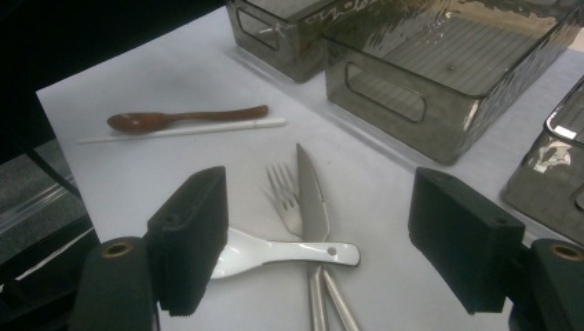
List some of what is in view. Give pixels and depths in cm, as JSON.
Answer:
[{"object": "fork", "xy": [284, 197], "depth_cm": 26.3}, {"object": "white spoon", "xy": [276, 251], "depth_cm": 21.6}, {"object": "knife", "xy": [310, 200], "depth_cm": 24.4}]

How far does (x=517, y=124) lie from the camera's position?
10.96 inches

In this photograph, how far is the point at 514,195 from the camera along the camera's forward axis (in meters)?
0.219

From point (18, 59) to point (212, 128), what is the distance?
44.25 inches

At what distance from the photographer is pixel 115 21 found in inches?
40.41

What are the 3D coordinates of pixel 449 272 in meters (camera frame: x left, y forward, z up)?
(-0.042, 0.080, -0.029)

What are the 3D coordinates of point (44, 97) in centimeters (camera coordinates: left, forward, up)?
(35.1, 42.2, 9.7)

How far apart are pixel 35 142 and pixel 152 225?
5.202ft

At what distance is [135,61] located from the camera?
452mm

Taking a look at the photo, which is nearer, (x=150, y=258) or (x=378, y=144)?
(x=150, y=258)

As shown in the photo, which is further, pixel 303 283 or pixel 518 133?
pixel 518 133

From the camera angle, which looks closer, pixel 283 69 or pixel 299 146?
pixel 299 146

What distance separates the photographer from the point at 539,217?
0.212m

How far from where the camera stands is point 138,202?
11.14 inches

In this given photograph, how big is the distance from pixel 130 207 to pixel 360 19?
11.53 inches

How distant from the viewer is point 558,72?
31.4 centimetres

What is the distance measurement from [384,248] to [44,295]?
1.065ft

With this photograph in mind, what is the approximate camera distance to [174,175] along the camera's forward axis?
0.975 feet
